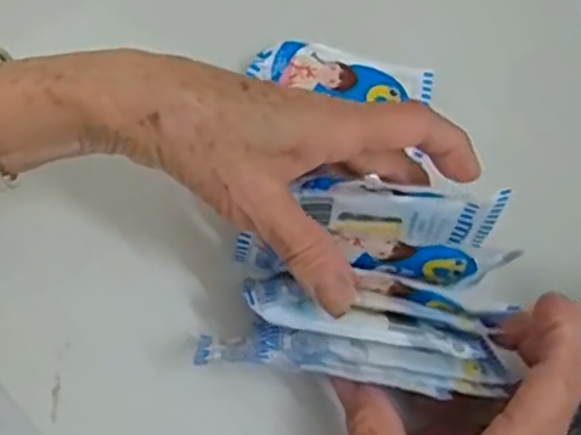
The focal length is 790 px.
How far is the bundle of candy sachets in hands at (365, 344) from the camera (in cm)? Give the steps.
Edges: (198, 340), (521, 370)
True span ≈ 14.5 cm
Apparent span = √((521 − 198)² + (370 − 340)²) = 324 px
Distance from the camera = focal length × true span / apparent span = 790 × 14.5 / 324 = 35.4 cm
